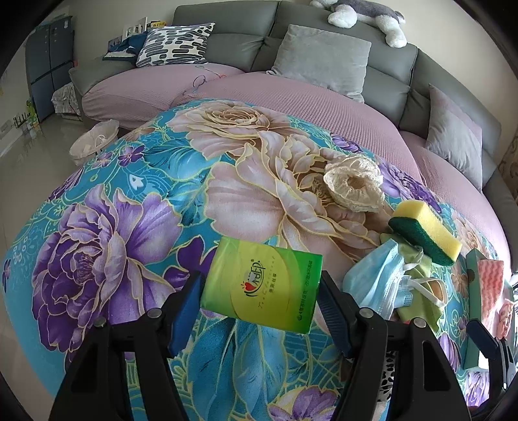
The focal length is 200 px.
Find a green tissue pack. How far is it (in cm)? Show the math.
Pixel: (261, 284)
Edge pixels: (253, 323), (270, 245)
Size in pixels = sqrt((270 - 253)^2 + (323 - 245)^2) = 80 px
Actual size: about 4.4 cm
Distance = focal length * actual size / size in pixels = 200 * 4.4 / 80 = 11.0 cm
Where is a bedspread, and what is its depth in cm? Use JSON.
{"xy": [117, 239], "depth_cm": 16.1}
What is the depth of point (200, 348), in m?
0.12
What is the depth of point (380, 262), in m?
0.16
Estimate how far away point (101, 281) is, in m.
0.13
